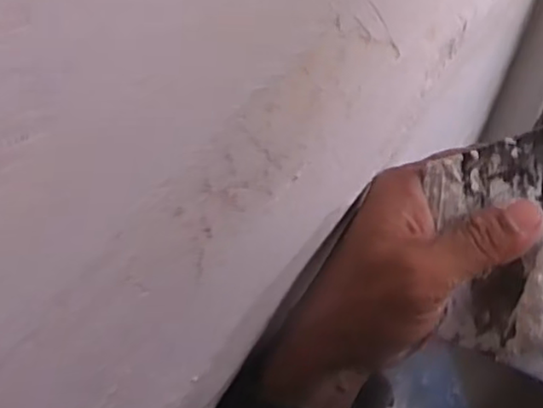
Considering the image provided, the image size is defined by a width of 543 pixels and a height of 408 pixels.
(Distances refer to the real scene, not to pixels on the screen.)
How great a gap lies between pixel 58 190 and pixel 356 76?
11.1 cm

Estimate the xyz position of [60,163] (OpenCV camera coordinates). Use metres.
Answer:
(-0.033, -0.007, 0.108)

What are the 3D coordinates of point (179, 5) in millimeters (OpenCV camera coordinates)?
(-15, -32, 106)

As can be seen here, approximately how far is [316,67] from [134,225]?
63 mm

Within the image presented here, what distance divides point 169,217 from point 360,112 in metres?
0.09

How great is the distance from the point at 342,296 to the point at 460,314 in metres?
0.06

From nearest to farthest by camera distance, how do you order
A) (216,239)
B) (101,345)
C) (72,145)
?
(72,145), (101,345), (216,239)

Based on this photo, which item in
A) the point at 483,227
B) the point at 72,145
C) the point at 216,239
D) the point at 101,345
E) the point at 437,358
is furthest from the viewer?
the point at 437,358

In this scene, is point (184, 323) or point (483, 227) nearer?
point (184, 323)

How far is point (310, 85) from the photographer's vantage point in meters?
0.17

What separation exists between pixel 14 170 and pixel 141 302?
7.0 centimetres

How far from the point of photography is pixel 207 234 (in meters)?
0.17

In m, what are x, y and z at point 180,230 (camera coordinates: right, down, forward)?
(-0.021, 0.006, 0.159)

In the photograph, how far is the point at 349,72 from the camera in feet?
0.62

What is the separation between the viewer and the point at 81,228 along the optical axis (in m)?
0.12

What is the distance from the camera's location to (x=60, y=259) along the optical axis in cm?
12.4

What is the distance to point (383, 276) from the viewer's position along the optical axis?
10.89 inches

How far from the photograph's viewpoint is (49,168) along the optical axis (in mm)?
107

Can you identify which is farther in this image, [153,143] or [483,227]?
[483,227]

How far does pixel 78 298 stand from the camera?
0.14 m

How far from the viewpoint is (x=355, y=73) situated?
196 mm

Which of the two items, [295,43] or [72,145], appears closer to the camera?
[72,145]

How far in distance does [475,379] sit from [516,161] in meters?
0.71
